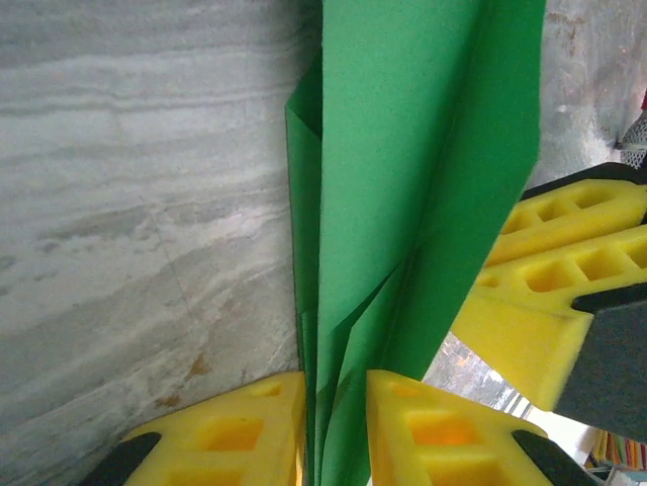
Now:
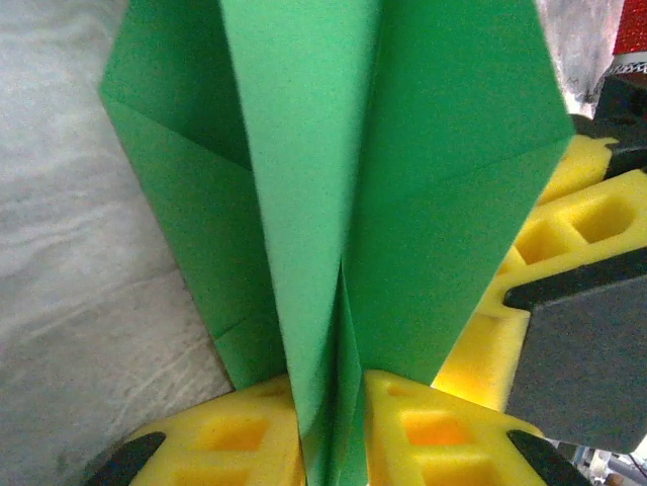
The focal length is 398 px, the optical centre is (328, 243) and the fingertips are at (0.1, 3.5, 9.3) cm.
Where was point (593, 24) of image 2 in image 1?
[625, 82]
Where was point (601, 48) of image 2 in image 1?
[630, 102]
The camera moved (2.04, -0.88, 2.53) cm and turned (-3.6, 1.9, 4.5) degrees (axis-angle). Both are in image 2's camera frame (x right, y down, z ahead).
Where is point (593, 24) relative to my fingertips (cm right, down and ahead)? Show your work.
Same point in image 1: (625, 82)
Lens distortion: small, but the parallax is too slight for a reliable depth
Estimated depth ≈ 19.6 cm
Right of the camera ≈ 13.3 cm
Down from the camera ≈ -10.9 cm
Offset = (right, down, depth) − fingertips = (13.3, -10.9, 19.6) − (0.1, 3.5, 9.3) = (13.2, -14.4, 10.3) cm
Between the fingers? no
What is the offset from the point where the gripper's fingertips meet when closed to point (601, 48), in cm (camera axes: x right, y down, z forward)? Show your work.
Same point in image 1: (630, 102)
Lens distortion: small
Without the rotation = (630, 102) rotated by (3.6, -1.9, -4.5) degrees = (604, 54)
Parallax in y = 54 − 48 = 6 px, too small to triangulate
Estimated depth ≈ 21.6 cm
Right of the camera ≈ 15.0 cm
Down from the camera ≈ -10.8 cm
Offset = (right, down, depth) − fingertips = (15.0, -10.8, 21.6) − (0.1, 3.5, 9.3) = (14.9, -14.3, 12.3) cm
Between the fingers? no
